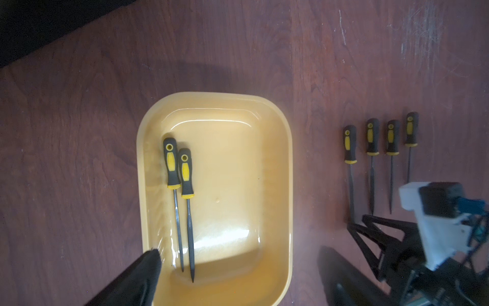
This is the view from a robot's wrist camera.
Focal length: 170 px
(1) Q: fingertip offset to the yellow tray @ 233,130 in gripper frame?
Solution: left by 1.1 cm; up by 0.7 cm; forward by 17.6 cm
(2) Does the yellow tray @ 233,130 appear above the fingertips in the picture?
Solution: yes
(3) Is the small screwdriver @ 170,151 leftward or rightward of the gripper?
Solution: left
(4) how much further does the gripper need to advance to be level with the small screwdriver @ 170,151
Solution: 13.2 cm
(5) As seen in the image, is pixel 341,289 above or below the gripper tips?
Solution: below
